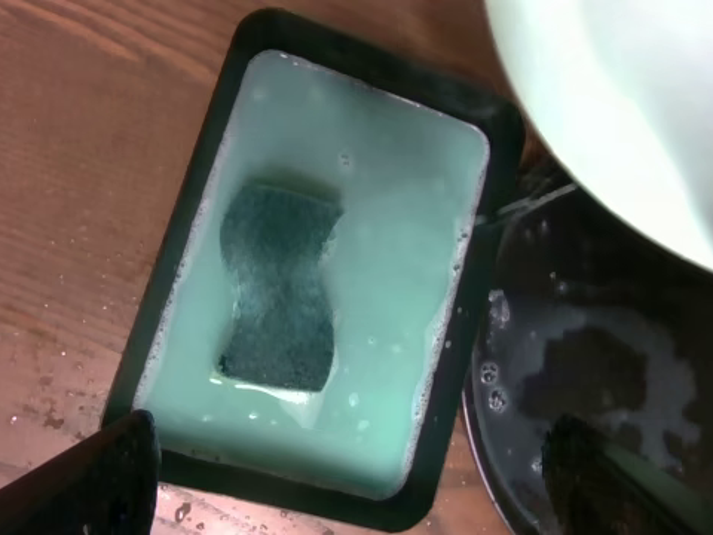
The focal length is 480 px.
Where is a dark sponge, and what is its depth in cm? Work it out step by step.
Position in the image: (278, 283)
Opposite edges: (271, 386), (282, 187)
Apparent size = sqrt((282 - 271)**2 + (386 - 187)**2) = 199 px
Actual size ~ 11.9 cm
Depth = focal length * actual size / apparent size = 480 * 11.9 / 199 = 28.7 cm
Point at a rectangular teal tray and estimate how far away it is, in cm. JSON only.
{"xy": [321, 268], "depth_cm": 30.4}
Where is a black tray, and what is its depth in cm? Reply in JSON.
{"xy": [617, 373], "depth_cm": 34.2}
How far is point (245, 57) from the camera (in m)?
0.296
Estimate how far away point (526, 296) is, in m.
0.332
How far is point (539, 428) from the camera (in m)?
0.328
